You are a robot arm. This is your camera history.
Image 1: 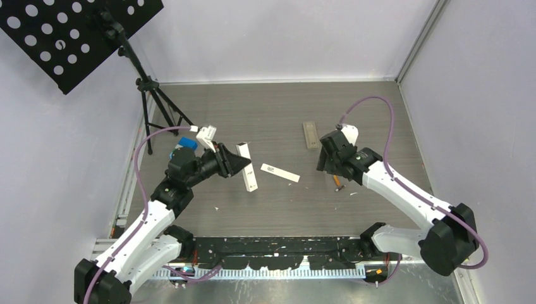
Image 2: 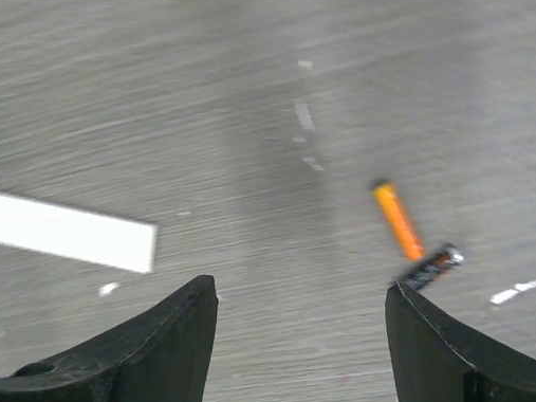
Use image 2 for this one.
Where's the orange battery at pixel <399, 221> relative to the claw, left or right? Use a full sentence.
The side of the gripper that the orange battery at pixel <399, 221> is on is the right.
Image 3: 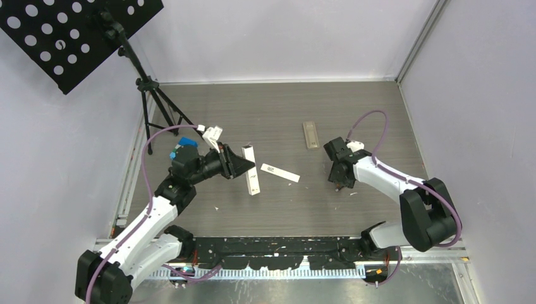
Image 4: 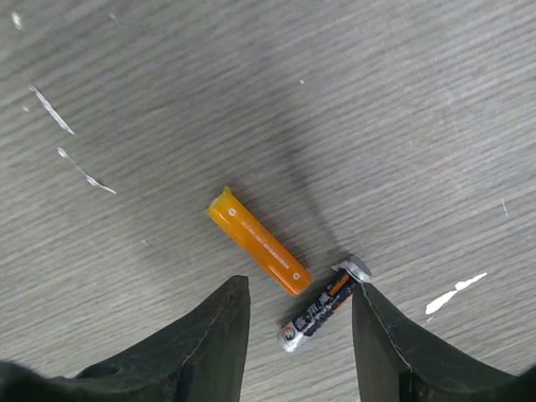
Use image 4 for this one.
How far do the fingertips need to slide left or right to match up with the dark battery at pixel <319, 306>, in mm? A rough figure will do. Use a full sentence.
Taken left-right from the claw, the dark battery at pixel <319, 306> is located 6 mm to the right.
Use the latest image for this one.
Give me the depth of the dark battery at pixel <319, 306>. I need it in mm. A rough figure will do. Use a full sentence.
The dark battery at pixel <319, 306> appears at a camera distance of 164 mm.
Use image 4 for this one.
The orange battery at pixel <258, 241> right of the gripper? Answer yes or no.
No.
